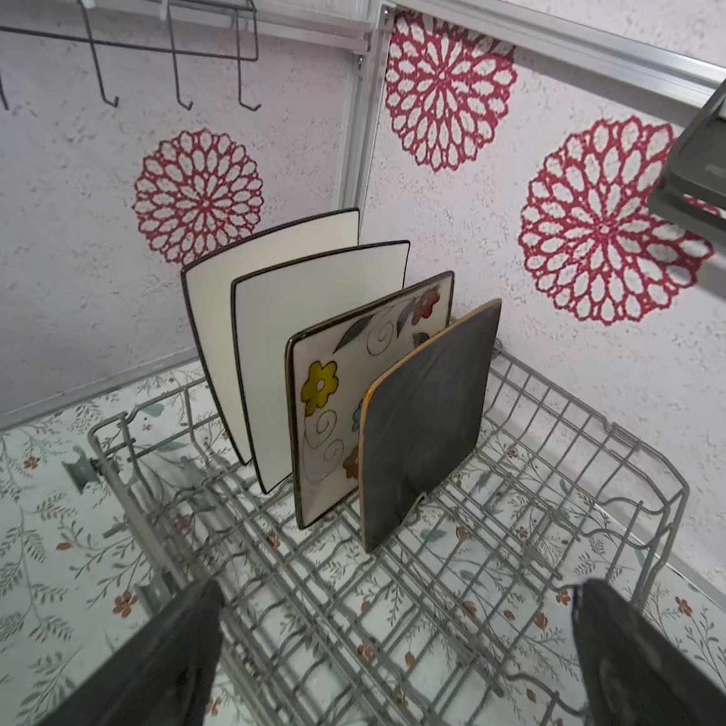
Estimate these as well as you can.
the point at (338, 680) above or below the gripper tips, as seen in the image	Below.
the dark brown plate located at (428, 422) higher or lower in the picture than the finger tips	Higher.
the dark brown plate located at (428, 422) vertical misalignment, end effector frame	Down by 14.4 cm.
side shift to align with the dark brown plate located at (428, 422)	Right by 3.2 cm.
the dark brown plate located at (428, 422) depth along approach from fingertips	28.0 cm.
